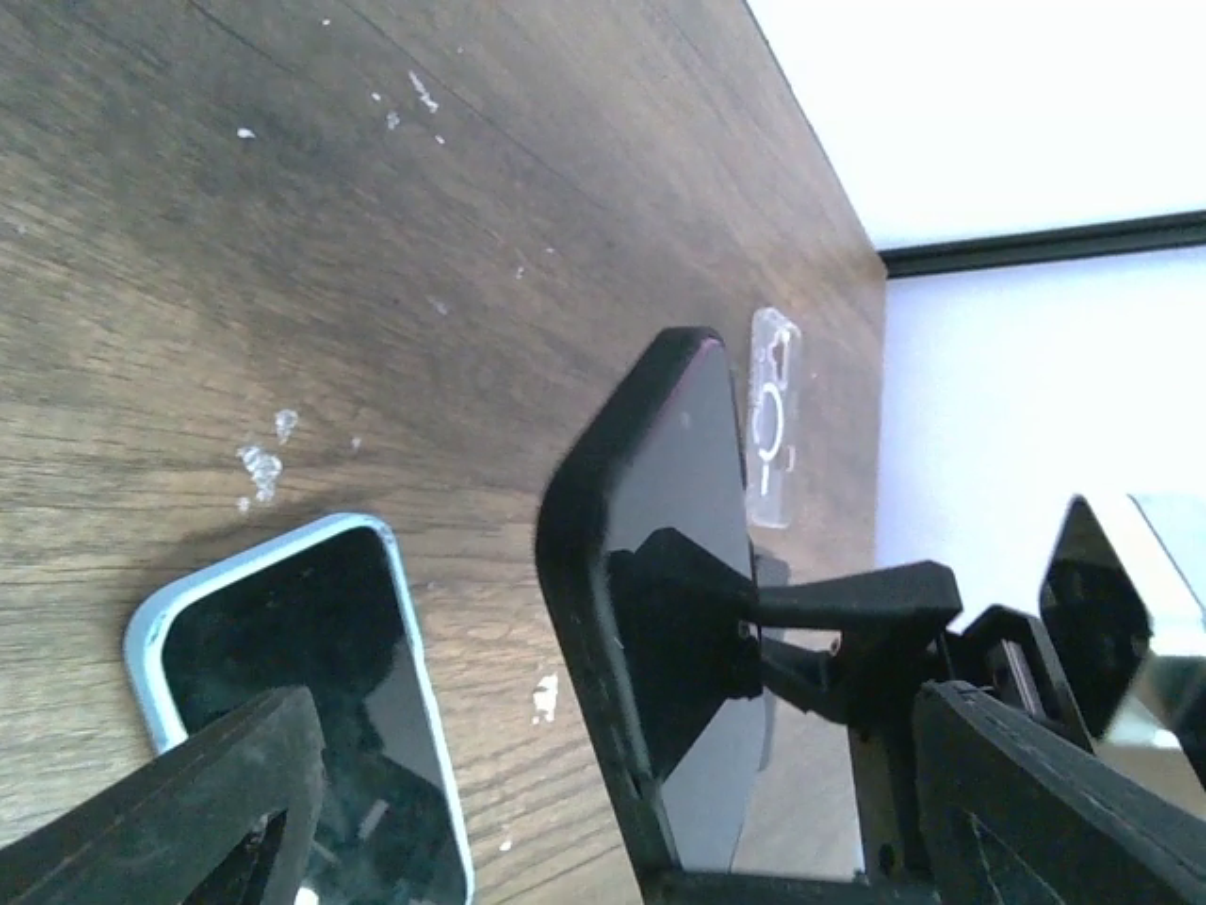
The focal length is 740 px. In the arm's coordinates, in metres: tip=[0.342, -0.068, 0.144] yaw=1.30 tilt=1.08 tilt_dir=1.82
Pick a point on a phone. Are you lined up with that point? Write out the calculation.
Phone: at (311, 611)
Where the gripper would land if lowered straight down: (106, 620)
Error right in the image ~ 0.047 m
Error up in the image ~ -0.004 m
Image right, in the arm's axes = (cos(yaw), sin(yaw)) = (cos(1.30), sin(1.30)) = (0.267, 0.964)
Image up, in the arm's axes = (-sin(yaw), cos(yaw)) = (-0.964, 0.267)
Move = error right * image right + error up * image up = 0.047 * (0.267, 0.964) + (-0.004) * (-0.964, 0.267) = (0.016, 0.044) m
Target = tip + move = (0.342, -0.068) + (0.016, 0.044) = (0.358, -0.024) m
Length of the move = sqrt(0.016**2 + 0.044**2) = 0.047 m
Lined up (within 0.02 m)? 0.047 >= 0.02, so no
